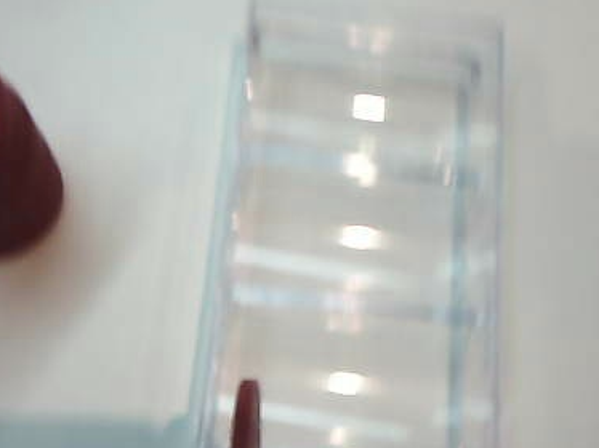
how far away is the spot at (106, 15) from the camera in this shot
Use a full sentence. The z-distance from the camera to the spot at (106, 15) is 0.234 m.
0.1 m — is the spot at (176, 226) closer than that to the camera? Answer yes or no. no
